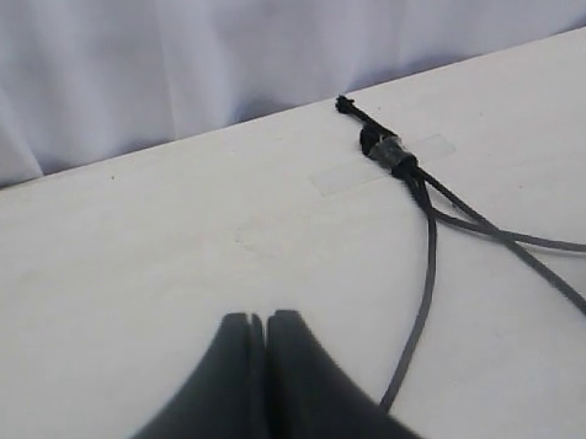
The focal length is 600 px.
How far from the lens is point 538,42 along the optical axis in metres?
0.725

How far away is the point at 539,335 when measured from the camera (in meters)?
0.440

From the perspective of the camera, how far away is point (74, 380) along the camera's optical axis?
41.5 cm

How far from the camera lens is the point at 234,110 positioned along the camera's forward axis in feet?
2.036

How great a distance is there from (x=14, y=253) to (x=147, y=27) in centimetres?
22.2

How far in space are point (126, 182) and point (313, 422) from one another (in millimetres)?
512

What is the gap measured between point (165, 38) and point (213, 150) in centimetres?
11.6

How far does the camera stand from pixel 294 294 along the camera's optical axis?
18.38 inches

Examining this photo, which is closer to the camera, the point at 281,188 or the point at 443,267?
the point at 443,267

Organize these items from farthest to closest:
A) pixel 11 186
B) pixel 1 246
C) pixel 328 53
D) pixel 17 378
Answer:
pixel 328 53
pixel 11 186
pixel 1 246
pixel 17 378

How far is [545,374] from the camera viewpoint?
0.418 m

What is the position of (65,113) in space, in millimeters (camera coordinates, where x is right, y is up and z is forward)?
(-204, 95, 538)

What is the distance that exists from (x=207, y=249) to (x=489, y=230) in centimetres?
23.3

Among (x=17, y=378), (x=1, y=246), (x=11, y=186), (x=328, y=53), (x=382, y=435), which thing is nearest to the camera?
(x=382, y=435)

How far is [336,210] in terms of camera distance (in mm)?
532

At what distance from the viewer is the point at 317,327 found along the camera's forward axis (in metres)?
0.445

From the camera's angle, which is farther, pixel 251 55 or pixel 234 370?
pixel 251 55

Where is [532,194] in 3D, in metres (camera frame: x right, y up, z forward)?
(0.207, 0.021, 0.543)

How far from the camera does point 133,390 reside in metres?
0.410

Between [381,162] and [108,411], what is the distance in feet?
1.062

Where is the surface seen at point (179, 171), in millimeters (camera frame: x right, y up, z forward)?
(-108, 46, 570)

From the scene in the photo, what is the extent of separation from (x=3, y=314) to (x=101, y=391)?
0.111 meters
